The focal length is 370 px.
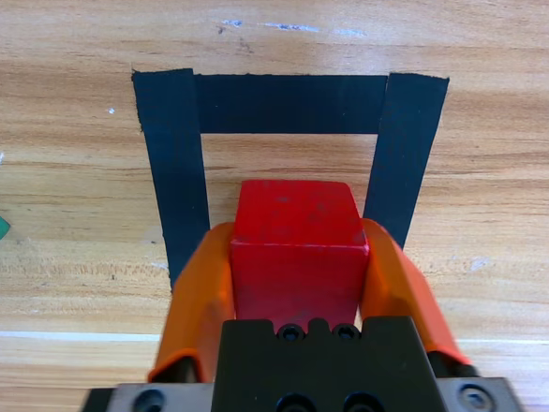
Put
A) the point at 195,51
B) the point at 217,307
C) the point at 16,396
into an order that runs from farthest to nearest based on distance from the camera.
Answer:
the point at 16,396 > the point at 195,51 > the point at 217,307

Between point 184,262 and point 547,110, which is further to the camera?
point 184,262

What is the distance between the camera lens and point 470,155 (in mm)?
134

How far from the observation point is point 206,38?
113 mm

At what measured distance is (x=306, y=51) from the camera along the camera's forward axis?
0.379 ft

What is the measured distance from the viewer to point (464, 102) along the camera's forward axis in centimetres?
12.4

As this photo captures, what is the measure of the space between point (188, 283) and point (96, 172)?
6.6 cm

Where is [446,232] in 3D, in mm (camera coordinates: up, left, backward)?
(-11, -71, -152)

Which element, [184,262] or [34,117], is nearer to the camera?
[34,117]

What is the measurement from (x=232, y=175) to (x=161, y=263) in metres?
0.06

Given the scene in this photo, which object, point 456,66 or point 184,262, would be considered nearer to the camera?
point 456,66

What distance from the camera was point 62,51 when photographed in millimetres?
115

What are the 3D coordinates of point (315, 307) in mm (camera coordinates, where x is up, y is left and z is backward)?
(-33, -13, -119)

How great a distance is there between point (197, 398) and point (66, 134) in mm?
105

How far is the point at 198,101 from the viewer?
0.405 ft

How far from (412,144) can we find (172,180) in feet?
0.29

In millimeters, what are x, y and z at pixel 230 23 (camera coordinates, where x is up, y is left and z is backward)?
(55, 13, -111)

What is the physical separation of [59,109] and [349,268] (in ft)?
0.36

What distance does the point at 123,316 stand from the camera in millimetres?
180

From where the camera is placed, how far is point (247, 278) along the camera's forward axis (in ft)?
0.37

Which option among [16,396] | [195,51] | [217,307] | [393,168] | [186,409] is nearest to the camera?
[186,409]

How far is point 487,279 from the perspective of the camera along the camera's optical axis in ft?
0.55

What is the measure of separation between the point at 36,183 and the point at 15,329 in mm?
95
